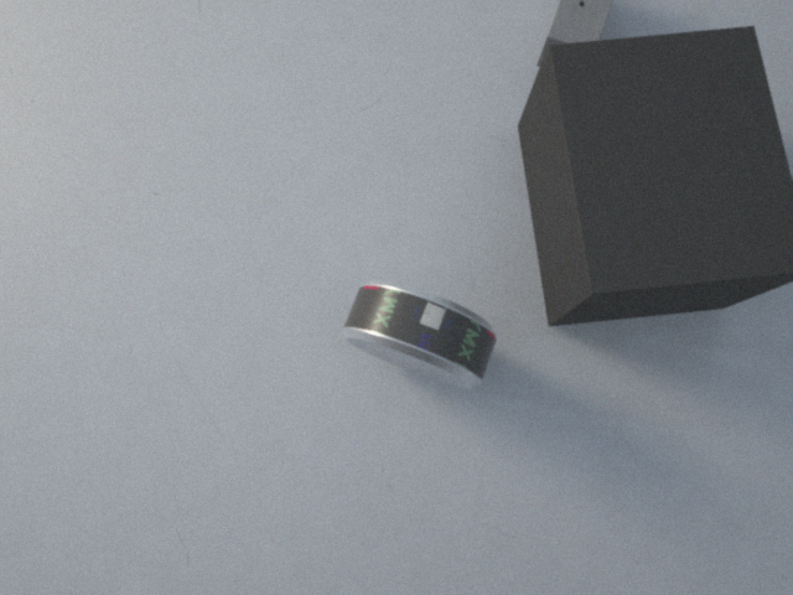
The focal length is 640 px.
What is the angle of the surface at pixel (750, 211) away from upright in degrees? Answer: 90 degrees
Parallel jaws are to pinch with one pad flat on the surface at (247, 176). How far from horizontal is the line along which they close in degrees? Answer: 90 degrees
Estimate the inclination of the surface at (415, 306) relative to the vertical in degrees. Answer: 82 degrees
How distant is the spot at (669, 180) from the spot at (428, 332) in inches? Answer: 5.9 inches
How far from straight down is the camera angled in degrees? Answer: 12 degrees
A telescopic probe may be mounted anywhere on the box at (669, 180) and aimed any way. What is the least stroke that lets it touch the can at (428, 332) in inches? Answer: 1.7 inches
